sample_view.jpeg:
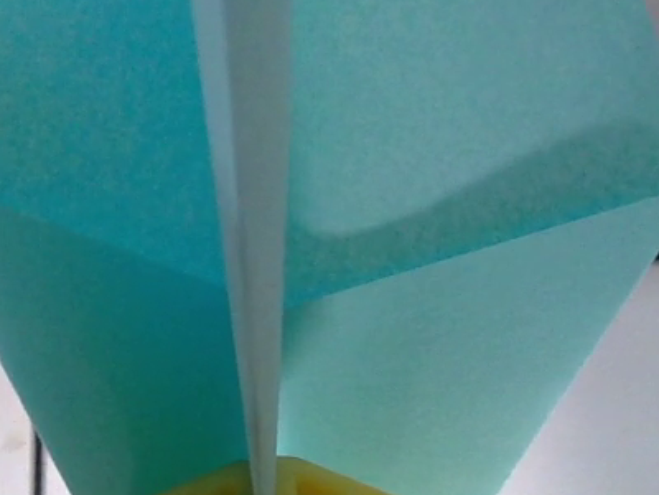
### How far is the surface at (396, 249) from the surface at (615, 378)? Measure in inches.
4.3 in.

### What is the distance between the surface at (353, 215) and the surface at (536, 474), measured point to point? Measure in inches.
4.7 in.

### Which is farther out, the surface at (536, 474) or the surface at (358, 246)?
The surface at (536, 474).

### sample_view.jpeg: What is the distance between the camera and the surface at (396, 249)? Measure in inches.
2.6 in.

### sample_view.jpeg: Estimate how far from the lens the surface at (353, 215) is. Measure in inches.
2.6 in.

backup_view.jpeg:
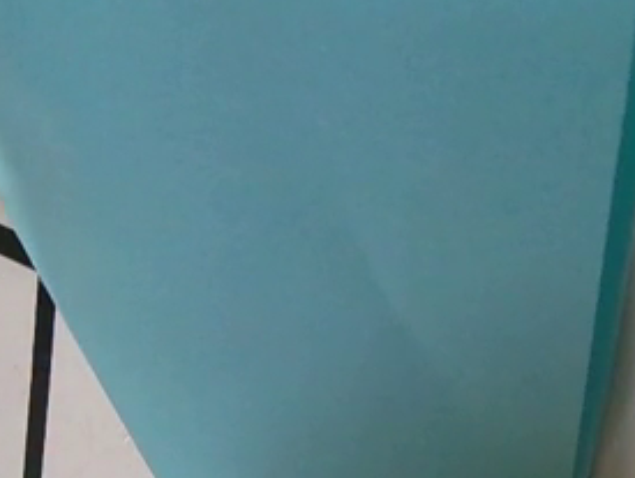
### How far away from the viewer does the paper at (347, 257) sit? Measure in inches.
3.3 in.

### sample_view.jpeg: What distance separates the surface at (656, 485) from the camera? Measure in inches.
6.1 in.

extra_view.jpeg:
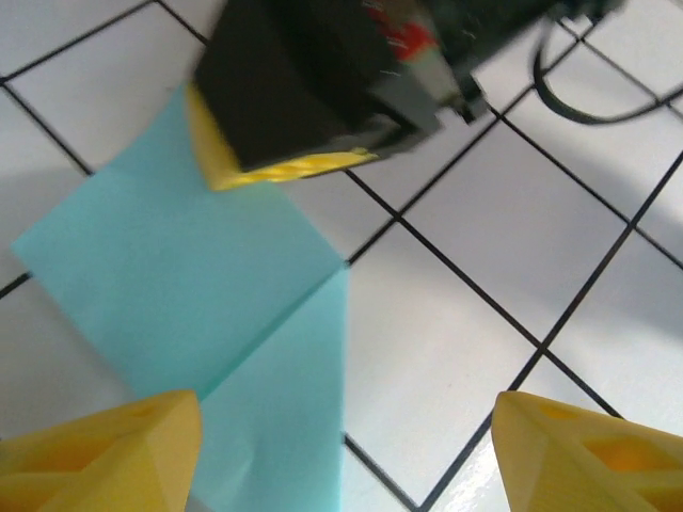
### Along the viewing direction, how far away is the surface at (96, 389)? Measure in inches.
7.1 in.

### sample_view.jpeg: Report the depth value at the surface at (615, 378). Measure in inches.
6.1 in.

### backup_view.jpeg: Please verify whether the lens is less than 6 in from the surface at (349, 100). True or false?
True.

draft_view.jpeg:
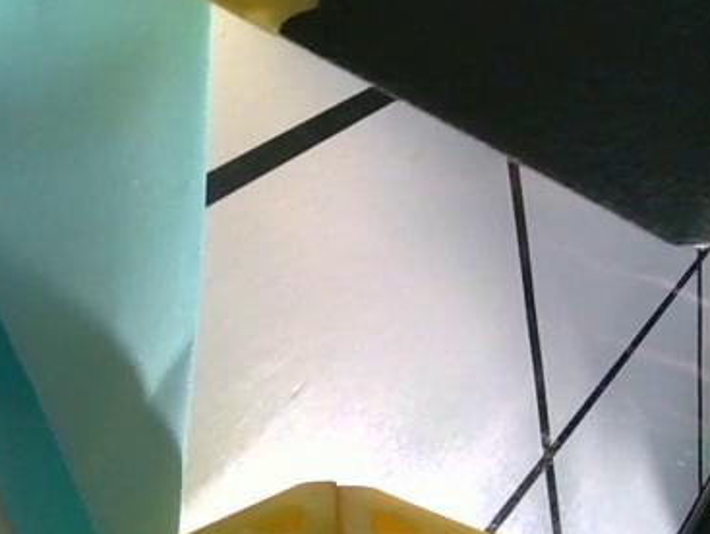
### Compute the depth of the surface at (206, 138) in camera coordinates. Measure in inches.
3.7 in.

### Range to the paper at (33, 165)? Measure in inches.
3.0 in.

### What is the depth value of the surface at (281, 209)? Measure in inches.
4.1 in.

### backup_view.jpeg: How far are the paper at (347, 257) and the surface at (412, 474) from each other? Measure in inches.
0.8 in.

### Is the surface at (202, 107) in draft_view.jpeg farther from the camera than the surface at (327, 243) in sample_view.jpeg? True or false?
True.

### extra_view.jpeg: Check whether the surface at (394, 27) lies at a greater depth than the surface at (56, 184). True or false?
False.

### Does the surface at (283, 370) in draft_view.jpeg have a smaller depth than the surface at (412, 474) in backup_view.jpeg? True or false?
False.

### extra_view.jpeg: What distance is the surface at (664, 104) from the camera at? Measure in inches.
11.1 in.

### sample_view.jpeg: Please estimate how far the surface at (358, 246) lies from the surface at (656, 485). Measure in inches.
5.0 in.

